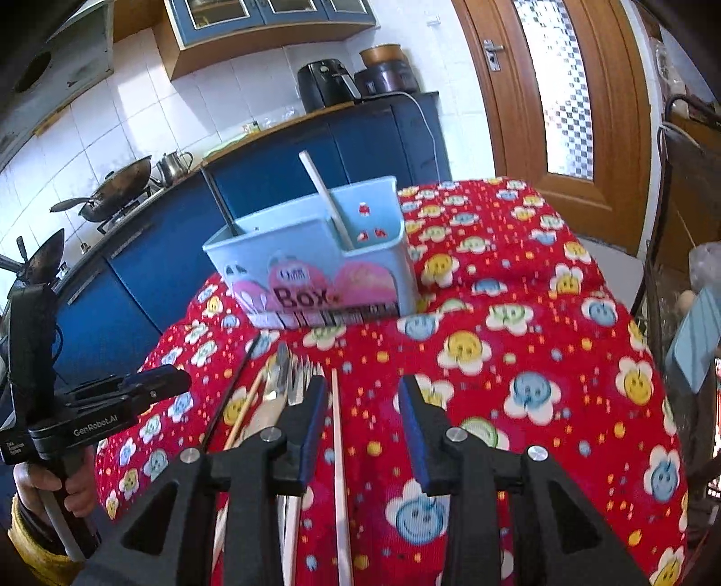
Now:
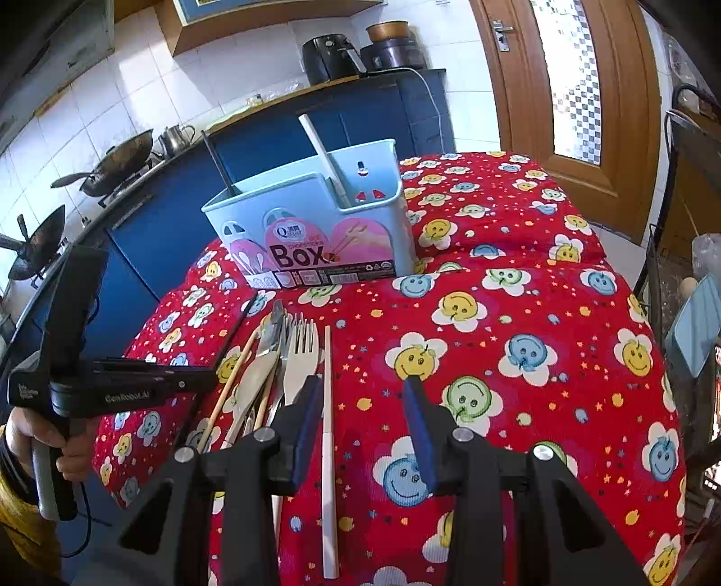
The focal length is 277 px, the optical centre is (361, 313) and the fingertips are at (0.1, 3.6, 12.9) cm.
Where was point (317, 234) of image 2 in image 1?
[320, 278]
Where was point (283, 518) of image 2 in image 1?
[299, 556]
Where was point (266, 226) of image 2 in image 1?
[269, 268]
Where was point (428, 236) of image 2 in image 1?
[430, 274]
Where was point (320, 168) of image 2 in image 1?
[322, 209]
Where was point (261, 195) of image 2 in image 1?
[263, 238]
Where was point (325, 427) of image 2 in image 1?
[337, 472]
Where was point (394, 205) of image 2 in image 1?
[397, 247]
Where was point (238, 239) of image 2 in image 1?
[240, 280]
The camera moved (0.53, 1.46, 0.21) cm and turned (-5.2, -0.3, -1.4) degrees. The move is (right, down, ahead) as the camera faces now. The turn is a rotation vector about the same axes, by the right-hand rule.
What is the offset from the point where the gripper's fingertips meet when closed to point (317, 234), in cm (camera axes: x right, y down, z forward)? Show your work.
In image 1: (320, 278)
Lens distortion: too large to triangulate
Estimated depth: about 22.0 cm
Right of the camera: about -3.7 cm
Down from the camera: about -6.5 cm
Offset = (right, down, depth) - fingertips = (-3.7, -6.5, 22.0) - (0.1, 3.6, 12.9) = (-3.8, -10.1, 9.1) cm
If I closed now, would that point be between the fingertips? no
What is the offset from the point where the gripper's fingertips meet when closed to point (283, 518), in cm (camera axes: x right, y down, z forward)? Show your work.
In image 1: (299, 556)
Lens distortion: too large to triangulate
Estimated depth: about 12.3 cm
Right of the camera: about -4.5 cm
Down from the camera: about 11.9 cm
Offset = (right, down, depth) - fingertips = (-4.5, 11.9, 12.3) - (0.1, 3.6, 12.9) = (-4.6, 8.3, -0.6) cm
If I closed now, would that point be between the fingertips? no
